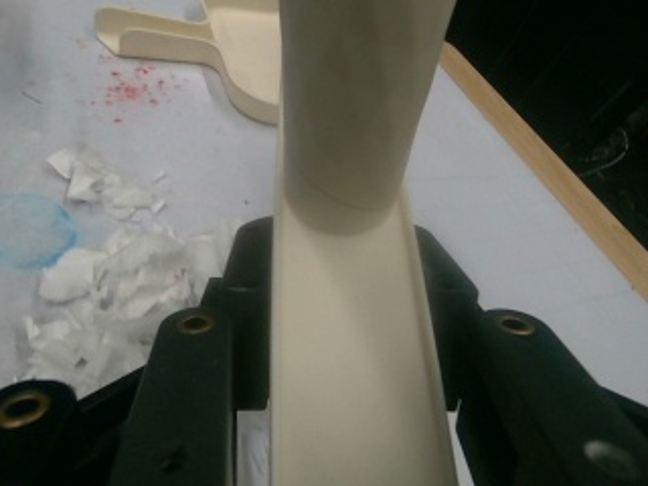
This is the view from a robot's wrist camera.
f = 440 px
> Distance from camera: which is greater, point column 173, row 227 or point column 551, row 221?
point column 551, row 221
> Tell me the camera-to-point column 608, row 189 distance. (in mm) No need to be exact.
1750 mm
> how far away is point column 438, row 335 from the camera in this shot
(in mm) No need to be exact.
81 mm
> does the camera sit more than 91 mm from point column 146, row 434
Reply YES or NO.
NO
